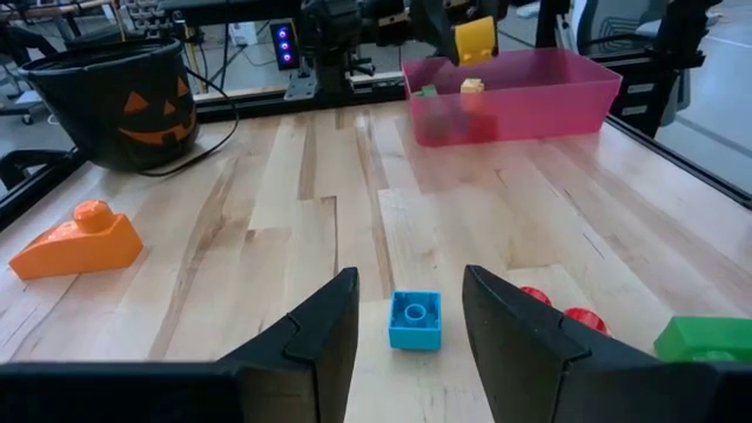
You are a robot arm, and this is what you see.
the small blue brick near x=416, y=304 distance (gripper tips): 0.141 meters
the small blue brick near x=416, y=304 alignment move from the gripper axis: 0.013 meters to the right, then 0.082 meters down
